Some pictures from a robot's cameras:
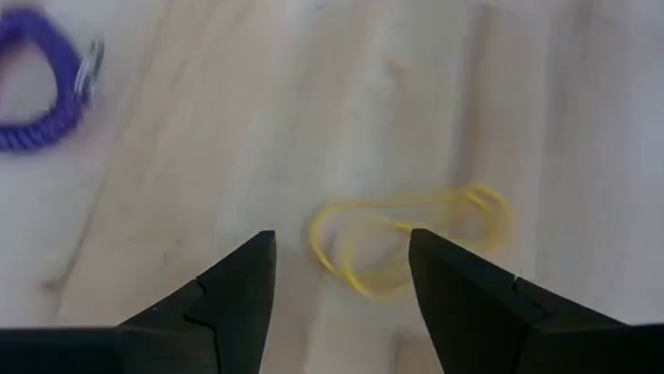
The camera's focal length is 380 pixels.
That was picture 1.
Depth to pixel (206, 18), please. Approximately 6.3 inches.
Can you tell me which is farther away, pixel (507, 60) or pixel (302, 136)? Pixel (507, 60) is further away.
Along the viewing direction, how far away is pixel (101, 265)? 5.2 inches.
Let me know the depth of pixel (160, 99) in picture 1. It's about 5.9 inches away.
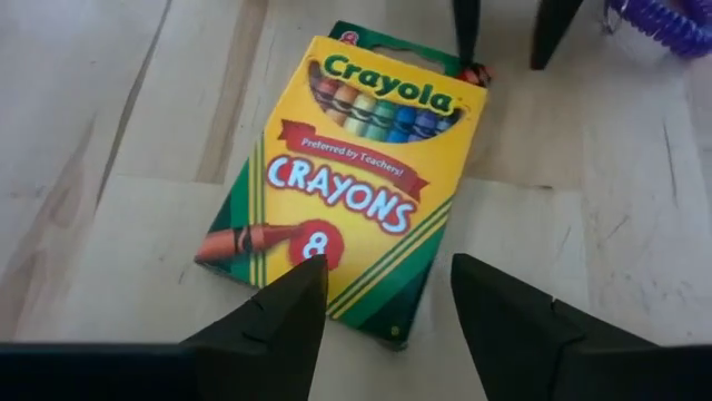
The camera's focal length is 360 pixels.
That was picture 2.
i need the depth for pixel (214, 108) I'd say 5.6 inches.
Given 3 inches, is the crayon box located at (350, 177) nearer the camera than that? No.
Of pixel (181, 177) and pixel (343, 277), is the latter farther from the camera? No.
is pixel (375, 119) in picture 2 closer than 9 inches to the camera Yes.
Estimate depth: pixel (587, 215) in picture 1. Approximately 6.7 inches.
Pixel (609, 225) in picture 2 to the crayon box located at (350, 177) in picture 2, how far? The distance is about 3.7 inches.
